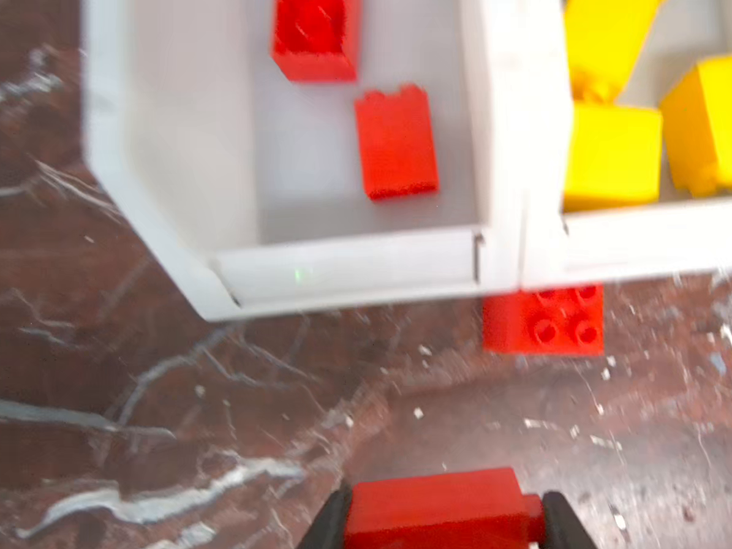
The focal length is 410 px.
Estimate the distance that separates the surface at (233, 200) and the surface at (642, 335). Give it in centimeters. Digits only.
18.2
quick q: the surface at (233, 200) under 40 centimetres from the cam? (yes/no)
yes
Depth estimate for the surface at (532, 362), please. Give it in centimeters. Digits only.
17.3
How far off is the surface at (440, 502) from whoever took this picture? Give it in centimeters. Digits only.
8.5
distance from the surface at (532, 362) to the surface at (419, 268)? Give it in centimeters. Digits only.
7.1
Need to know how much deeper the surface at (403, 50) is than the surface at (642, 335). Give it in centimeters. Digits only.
3.0
